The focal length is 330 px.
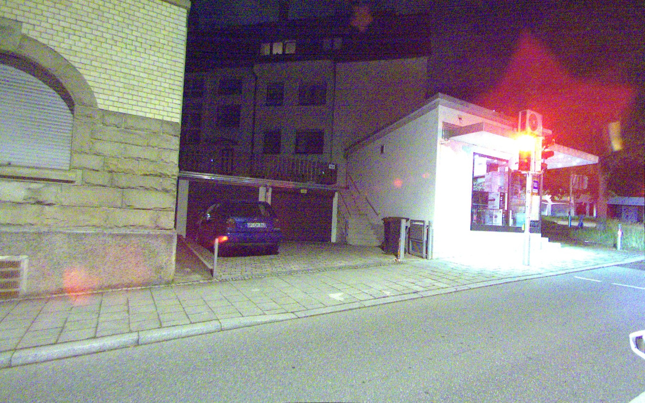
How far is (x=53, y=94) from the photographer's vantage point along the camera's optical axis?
5.00m

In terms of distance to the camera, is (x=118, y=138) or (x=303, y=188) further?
(x=303, y=188)

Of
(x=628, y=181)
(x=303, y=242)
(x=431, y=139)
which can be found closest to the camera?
(x=431, y=139)

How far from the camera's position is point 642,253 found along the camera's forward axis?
1077cm

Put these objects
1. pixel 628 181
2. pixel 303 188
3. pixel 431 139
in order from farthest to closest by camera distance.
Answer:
pixel 628 181, pixel 303 188, pixel 431 139

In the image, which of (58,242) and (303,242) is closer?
(58,242)

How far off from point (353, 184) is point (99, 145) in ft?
37.2

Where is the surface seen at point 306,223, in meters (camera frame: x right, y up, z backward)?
(-0.74, -0.76, -13.49)

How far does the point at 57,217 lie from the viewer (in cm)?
486

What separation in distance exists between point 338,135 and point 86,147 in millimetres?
13492

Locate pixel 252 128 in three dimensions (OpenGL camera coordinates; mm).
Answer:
(-4226, 4242, -19279)

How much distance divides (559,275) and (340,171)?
11.5m

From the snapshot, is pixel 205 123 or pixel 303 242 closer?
pixel 303 242

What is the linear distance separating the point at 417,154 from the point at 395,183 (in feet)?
5.08

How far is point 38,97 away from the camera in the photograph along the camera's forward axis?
491cm

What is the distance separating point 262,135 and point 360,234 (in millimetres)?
11862

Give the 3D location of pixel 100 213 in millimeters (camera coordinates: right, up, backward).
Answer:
(-3458, -139, -5108)

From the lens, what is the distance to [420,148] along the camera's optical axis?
9686mm

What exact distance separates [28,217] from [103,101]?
1929mm

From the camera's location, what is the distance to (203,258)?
24.4 feet

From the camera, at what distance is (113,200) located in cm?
519

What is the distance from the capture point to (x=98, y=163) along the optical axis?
16.8ft

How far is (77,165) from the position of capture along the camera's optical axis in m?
4.95
